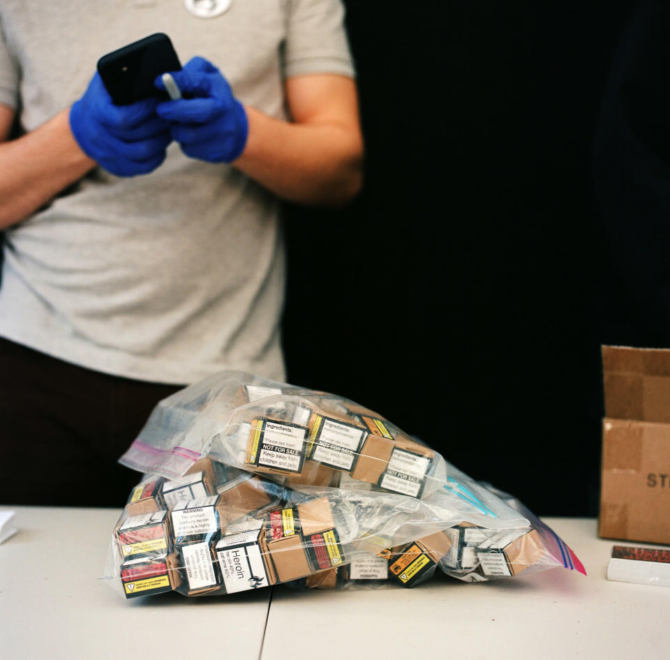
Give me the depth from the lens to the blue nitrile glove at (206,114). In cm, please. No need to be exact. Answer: 92
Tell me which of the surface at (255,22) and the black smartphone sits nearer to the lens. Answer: black smartphone
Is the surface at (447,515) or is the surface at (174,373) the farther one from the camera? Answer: surface at (174,373)
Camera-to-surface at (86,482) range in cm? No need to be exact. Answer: 104
